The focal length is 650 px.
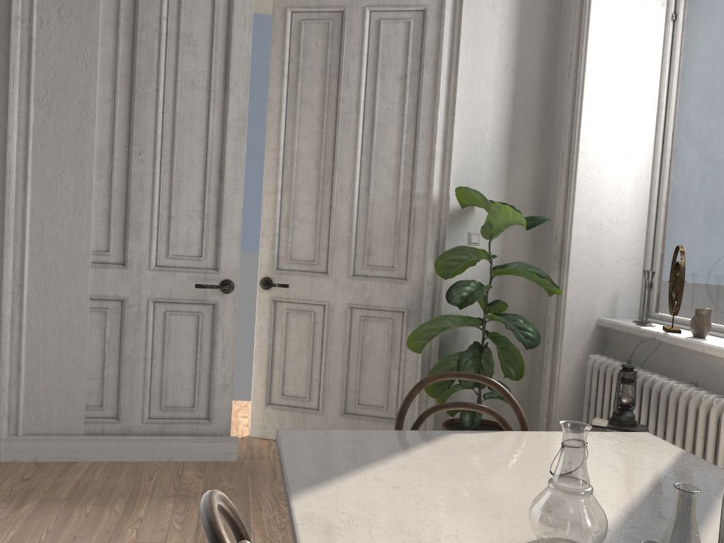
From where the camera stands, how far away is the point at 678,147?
11.6 feet

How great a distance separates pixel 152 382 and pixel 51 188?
1170mm

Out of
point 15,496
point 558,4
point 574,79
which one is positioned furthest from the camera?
point 558,4

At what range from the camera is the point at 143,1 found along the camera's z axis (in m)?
3.50

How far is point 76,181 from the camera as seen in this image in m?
3.47

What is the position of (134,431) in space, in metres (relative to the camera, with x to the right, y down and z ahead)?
(-1.26, 0.89, 3.62)

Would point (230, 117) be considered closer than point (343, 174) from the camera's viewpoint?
Yes

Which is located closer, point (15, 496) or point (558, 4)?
point (15, 496)

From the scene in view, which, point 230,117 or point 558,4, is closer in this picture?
point 230,117

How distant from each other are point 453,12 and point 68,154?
228 centimetres

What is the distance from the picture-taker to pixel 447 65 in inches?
150

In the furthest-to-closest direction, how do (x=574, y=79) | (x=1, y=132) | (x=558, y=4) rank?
(x=558, y=4)
(x=574, y=79)
(x=1, y=132)

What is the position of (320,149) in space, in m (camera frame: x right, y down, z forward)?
(-0.25, -0.74, 4.00)

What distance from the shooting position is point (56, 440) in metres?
3.50

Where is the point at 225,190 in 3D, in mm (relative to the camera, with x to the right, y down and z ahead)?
(-757, -448, 3637)

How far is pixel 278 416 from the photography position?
13.4 ft

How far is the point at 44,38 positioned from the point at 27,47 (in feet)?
0.31

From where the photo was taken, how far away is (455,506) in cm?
129

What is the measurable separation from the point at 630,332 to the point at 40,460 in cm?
319

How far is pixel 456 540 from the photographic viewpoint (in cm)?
114

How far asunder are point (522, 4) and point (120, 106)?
2.37m

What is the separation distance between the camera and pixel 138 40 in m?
3.50

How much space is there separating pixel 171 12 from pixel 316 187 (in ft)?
4.10
